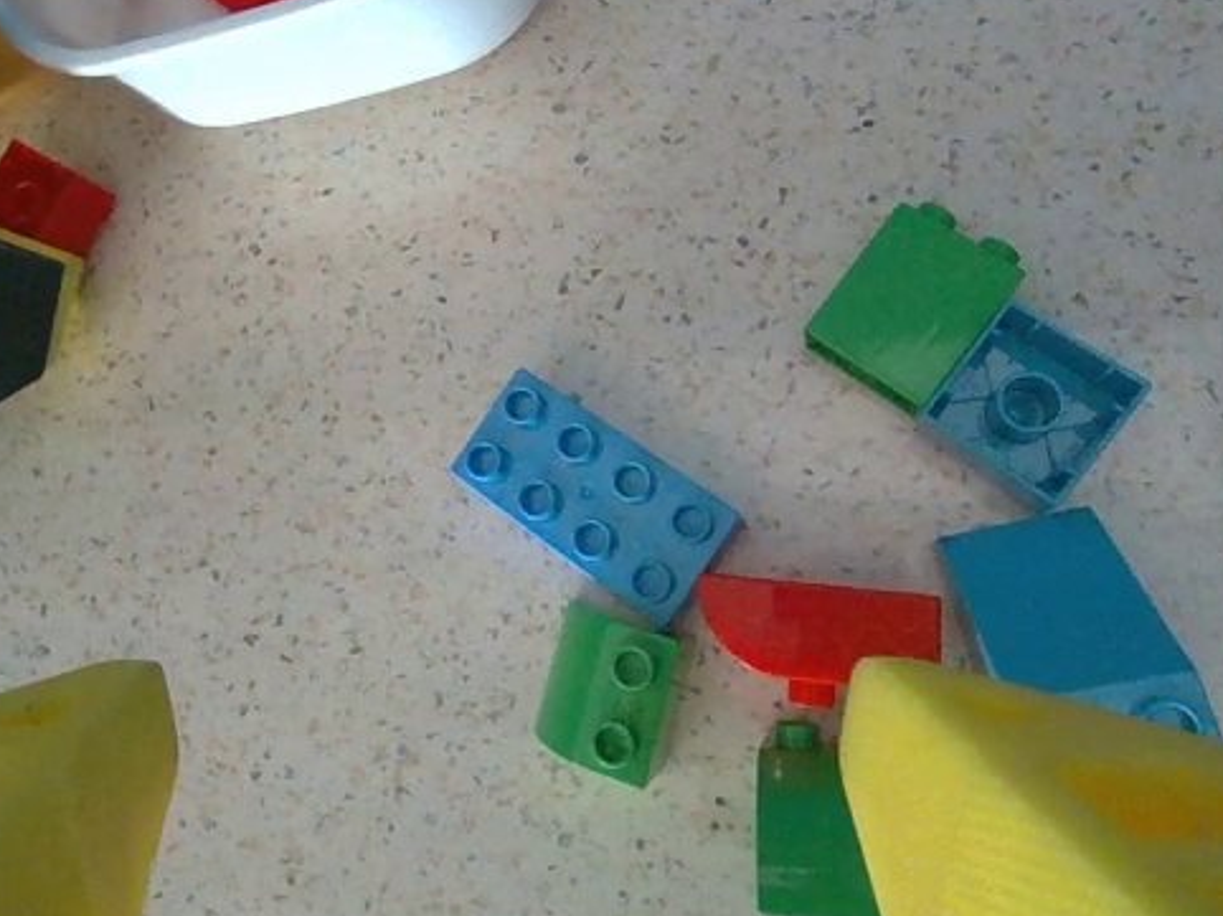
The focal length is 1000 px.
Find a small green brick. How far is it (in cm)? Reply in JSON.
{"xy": [607, 691], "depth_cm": 21.1}
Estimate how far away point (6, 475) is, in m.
0.31
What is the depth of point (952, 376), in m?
0.21
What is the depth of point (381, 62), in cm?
26.8
